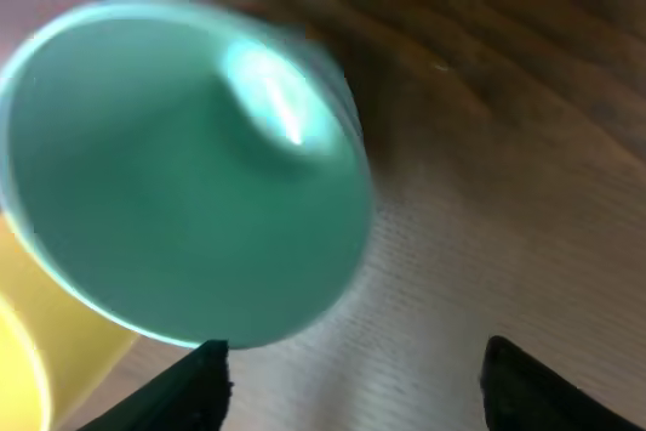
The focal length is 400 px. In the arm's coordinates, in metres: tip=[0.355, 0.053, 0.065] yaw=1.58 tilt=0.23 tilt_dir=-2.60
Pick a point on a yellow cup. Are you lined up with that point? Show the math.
Yellow cup: pixel (41, 347)
Spot straight below the gripper: (366, 253)
Error right in the image ≈ -0.076 m
Error up in the image ≈ 0.000 m
Image right, in the arm's axes = (cos(yaw), sin(yaw)) = (cos(1.58), sin(1.58)) = (-0.009, 1.000)
Image up, in the arm's axes = (-sin(yaw), cos(yaw)) = (-1.000, -0.009)
Move = error right × image right + error up × image up = -0.076 × (-0.009, 1.000) + 0.000 × (-1.000, -0.009) = (0.001, -0.076) m
Target = tip + move = (0.355, 0.053) + (0.001, -0.076) = (0.356, -0.023) m
Length of the move = √(0.001² + (-0.076)²) = 0.076 m
Lined up (within 0.02 m)? 0.076 ≥ 0.02, so no
